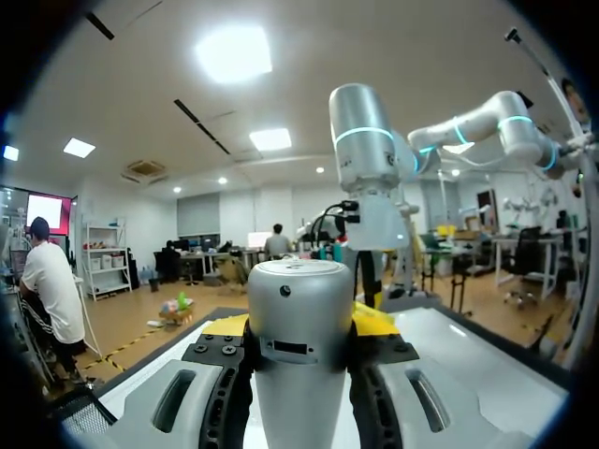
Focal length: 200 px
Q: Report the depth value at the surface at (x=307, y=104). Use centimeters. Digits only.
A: 215.9
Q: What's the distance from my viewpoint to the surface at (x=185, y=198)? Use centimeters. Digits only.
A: 497.0
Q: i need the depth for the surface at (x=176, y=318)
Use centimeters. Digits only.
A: 184.6
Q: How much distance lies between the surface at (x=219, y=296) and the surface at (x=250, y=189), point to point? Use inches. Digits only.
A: 115.4
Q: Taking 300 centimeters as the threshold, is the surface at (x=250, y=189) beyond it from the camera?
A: Yes.
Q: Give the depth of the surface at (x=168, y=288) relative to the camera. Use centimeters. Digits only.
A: 363.8
